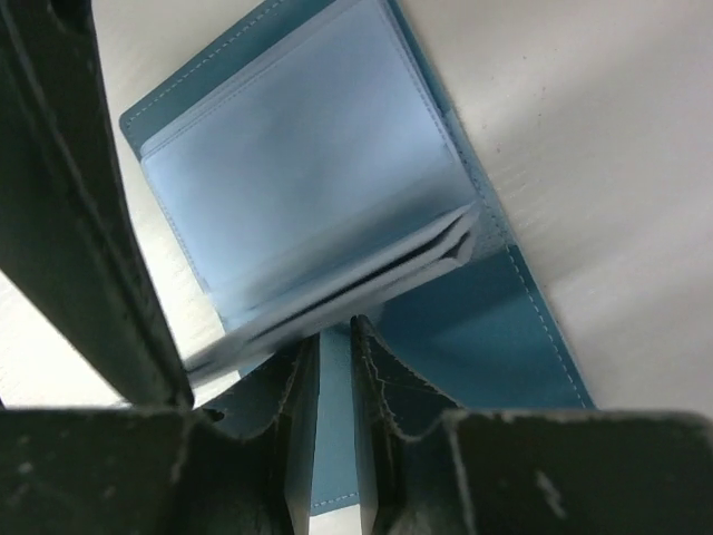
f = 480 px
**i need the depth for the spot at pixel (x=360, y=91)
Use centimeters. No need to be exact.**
Around 15 centimeters.

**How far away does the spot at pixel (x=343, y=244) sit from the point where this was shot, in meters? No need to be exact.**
Around 0.15 meters.

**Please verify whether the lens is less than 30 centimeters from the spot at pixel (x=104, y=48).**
Yes.

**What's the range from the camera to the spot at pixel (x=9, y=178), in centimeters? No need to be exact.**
Around 9 centimeters.

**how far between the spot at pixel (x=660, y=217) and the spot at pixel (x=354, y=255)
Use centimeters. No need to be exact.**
Around 8 centimeters.

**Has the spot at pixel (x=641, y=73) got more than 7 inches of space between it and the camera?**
No.

